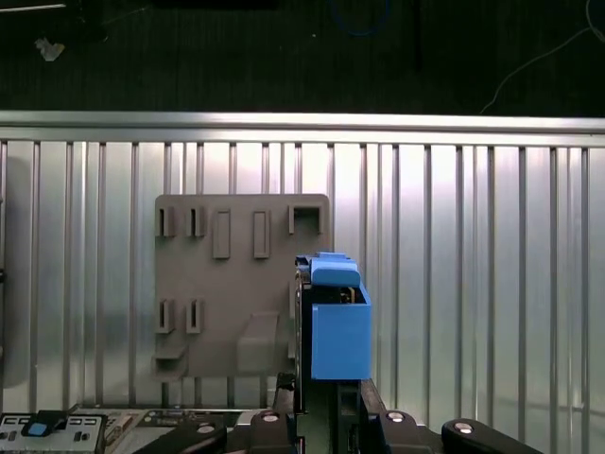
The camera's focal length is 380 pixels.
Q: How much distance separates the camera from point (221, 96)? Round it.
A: 1.25m.
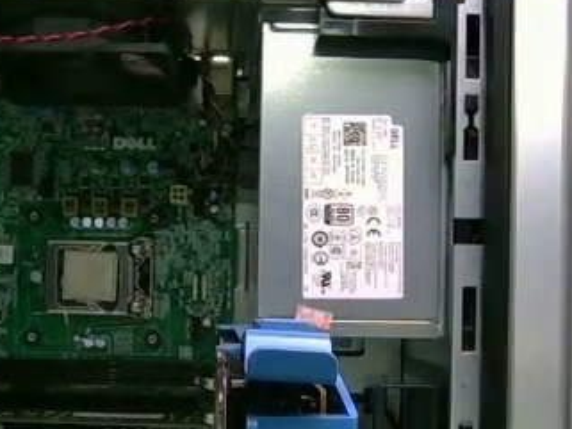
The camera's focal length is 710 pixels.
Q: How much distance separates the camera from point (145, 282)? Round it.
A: 0.42m.
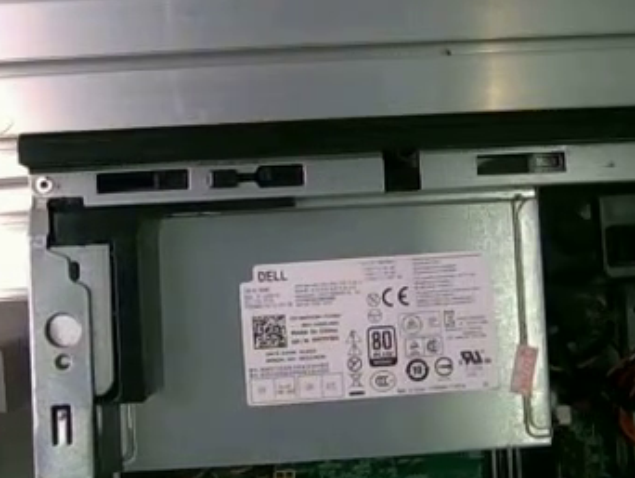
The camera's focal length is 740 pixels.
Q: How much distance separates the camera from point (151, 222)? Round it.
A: 0.21m.
